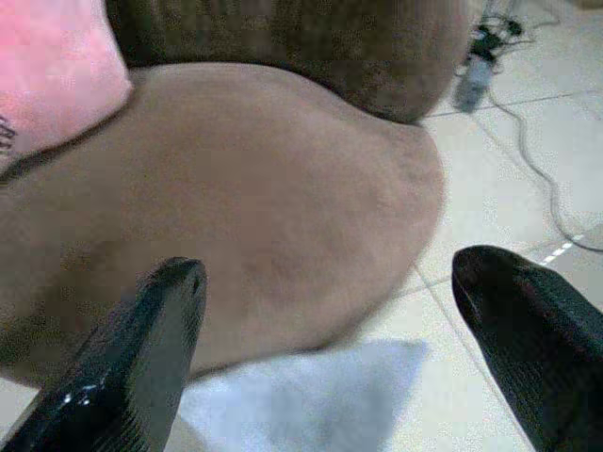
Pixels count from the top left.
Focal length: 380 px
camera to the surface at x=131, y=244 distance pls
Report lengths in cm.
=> 44.3 centimetres
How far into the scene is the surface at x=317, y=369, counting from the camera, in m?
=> 0.431 metres
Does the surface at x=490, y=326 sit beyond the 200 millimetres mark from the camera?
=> Nope
